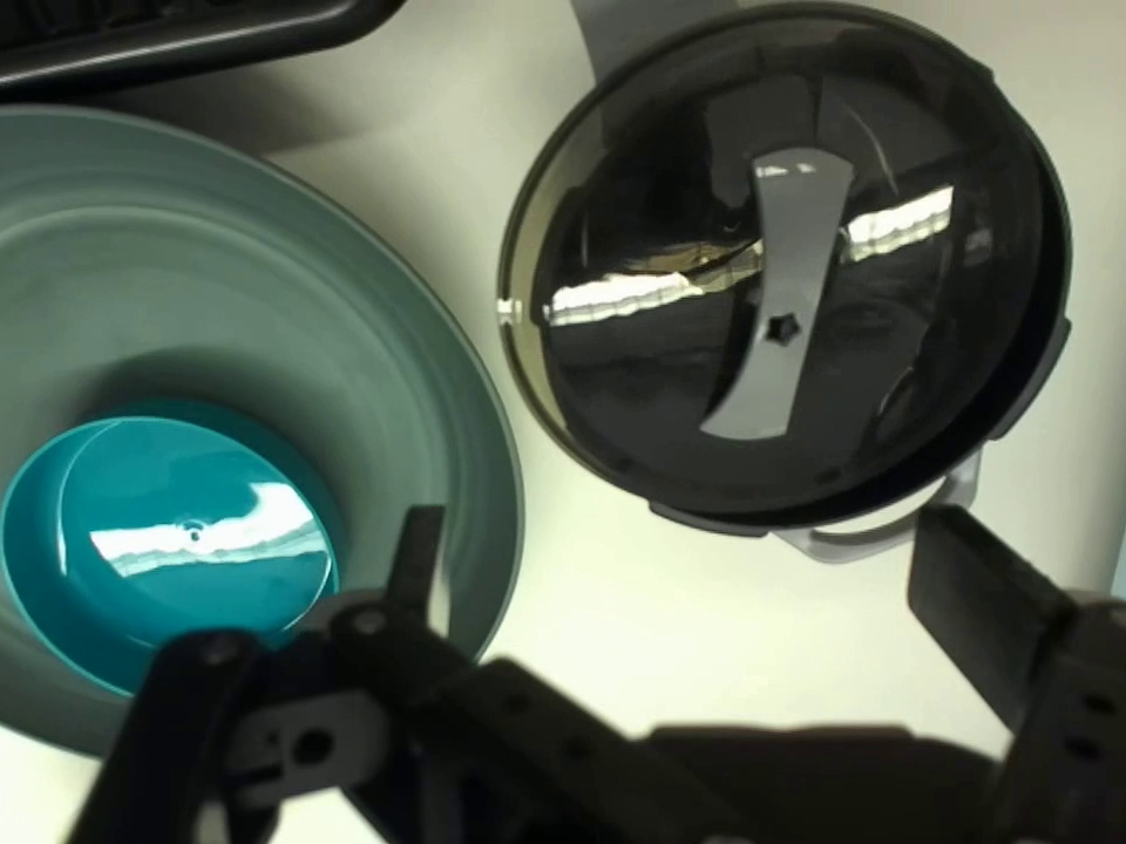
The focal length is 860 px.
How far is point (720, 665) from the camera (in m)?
0.35
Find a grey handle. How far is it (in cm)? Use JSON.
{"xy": [831, 546], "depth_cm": 23.1}
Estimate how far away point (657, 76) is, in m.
0.16
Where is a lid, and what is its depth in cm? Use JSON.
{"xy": [768, 267], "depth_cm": 17.2}
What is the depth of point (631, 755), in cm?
8.4
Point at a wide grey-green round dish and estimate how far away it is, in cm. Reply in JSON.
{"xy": [39, 265], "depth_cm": 27.2}
